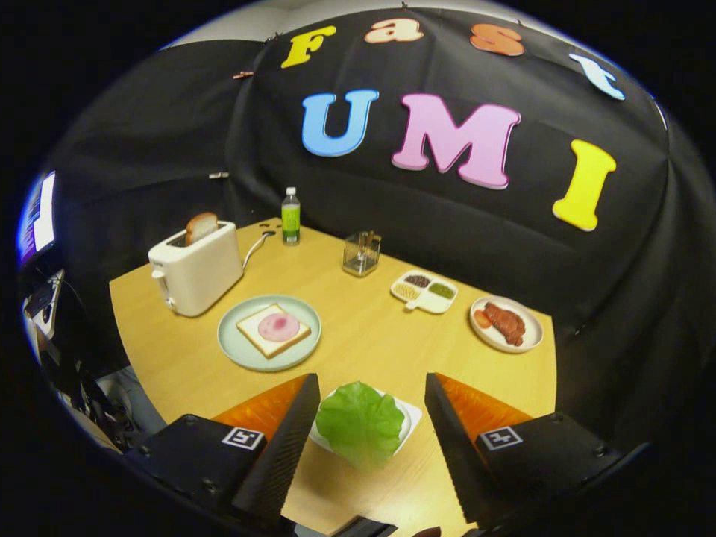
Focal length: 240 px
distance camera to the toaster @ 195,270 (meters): 0.412
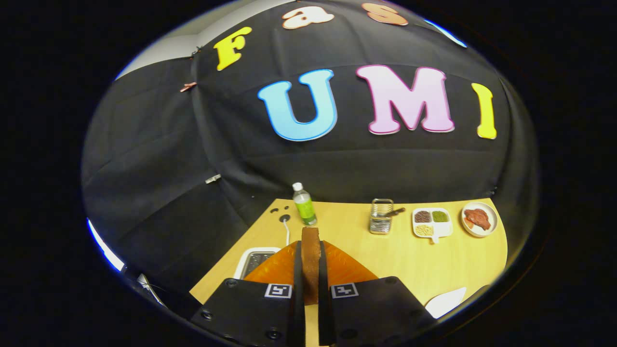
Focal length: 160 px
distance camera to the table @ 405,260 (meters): 0.347
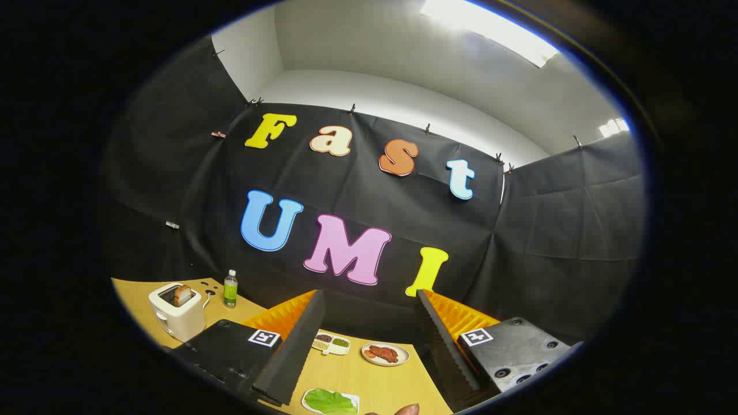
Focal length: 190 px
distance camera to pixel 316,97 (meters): 1.276
